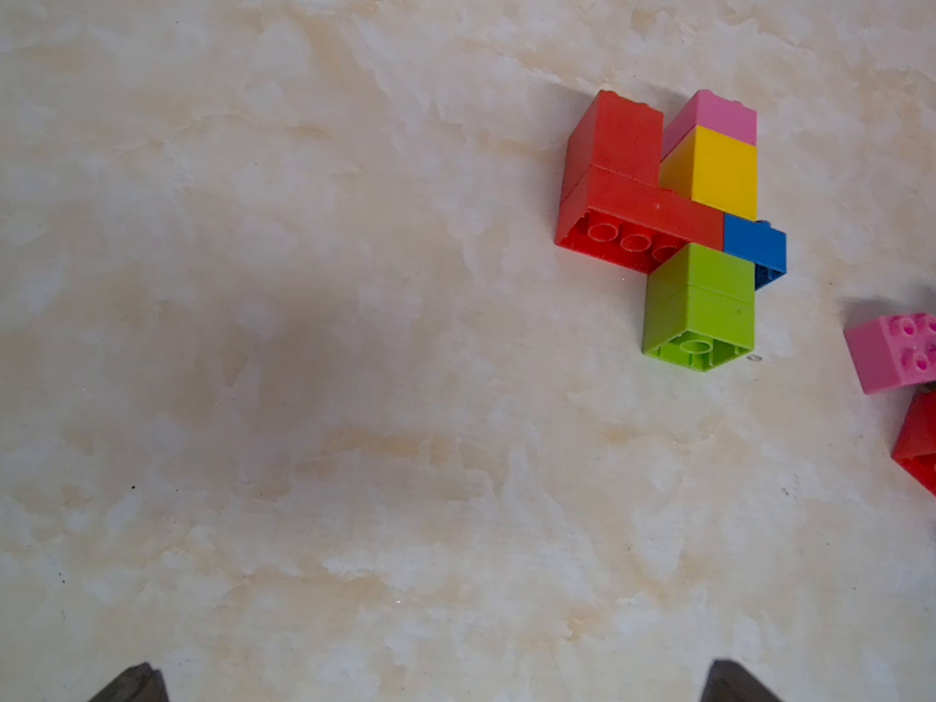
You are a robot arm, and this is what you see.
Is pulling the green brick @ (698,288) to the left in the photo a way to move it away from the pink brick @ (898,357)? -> Yes
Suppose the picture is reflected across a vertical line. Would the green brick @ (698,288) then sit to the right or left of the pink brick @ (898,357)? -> Right
